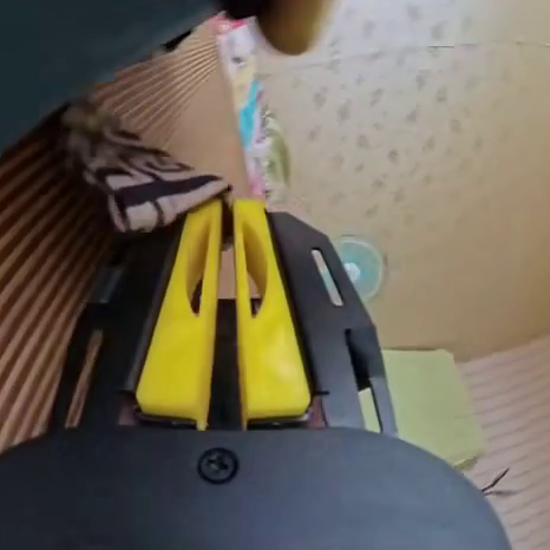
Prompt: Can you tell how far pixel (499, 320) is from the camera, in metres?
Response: around 2.636 metres

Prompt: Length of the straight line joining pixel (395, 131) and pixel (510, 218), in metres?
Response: around 1.100 metres

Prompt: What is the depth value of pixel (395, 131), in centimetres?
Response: around 162.5 centimetres

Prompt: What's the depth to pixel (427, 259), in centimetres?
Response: around 219.0 centimetres

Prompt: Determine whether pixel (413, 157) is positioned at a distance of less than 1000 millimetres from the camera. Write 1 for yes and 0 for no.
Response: 0

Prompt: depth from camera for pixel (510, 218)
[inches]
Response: around 77.6 inches

